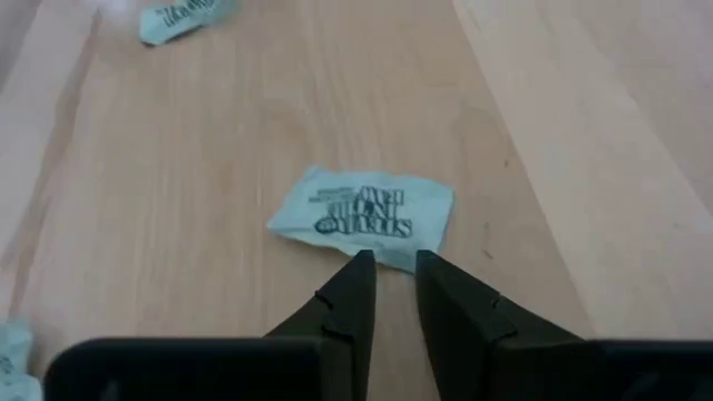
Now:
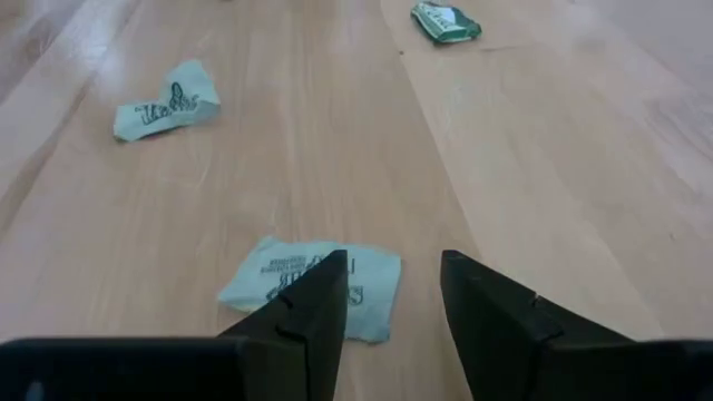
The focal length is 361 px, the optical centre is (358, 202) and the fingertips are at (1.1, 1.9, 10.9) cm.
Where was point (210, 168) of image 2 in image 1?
[236, 64]
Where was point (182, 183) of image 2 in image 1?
[212, 84]
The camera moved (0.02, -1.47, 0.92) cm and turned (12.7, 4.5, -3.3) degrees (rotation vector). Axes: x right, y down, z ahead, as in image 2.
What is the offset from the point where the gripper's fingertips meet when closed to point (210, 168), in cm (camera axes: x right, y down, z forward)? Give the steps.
Match in image 1: (236, 64)
Lens distortion: small
Without the rotation = (236, 64) rotated by (-12.7, -4.5, 3.3) degrees = (218, 140)
Shift in y = 140 - 168 = -28 px
Pixels from centre = 140 - 202 = -62 px
Depth = (focal length * move down - pixels from centre * move ahead) / shift = (361 * (-1.47) - (-62) * 0.92) / (-28) = (-530.67 - (-57.04)) / (-28) = -473.63 / (-28) = 16.9 cm
Right of the camera = (x - centre x) * depth / focal length = (210 - 358) * 16.9 / 361 = -6.9 cm
Down from the camera = (y - centre y) * depth / focal length = (168 - 202) * 16.9 / 361 = -1.6 cm
From the fingertips = (right, down, depth) - fingertips = (-6.9, -1.6, 16.9) - (1.1, 1.9, 10.9) = (-8.0, -3.5, 6.0) cm
Between the fingers? no
